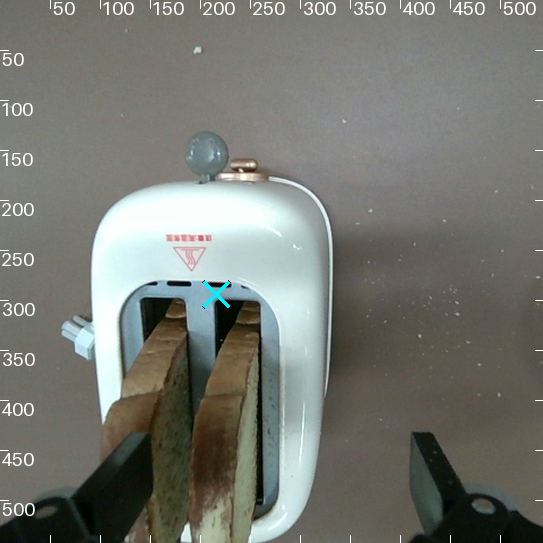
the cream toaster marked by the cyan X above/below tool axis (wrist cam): Up by 46mm
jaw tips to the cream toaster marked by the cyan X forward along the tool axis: 76mm
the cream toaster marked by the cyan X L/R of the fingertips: Left
